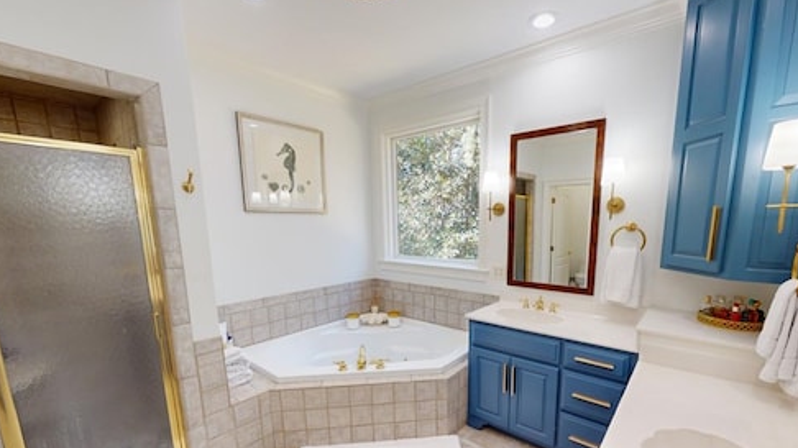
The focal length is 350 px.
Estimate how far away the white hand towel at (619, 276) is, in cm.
215.0
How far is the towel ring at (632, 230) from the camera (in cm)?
217.1
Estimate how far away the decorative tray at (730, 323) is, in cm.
165.3
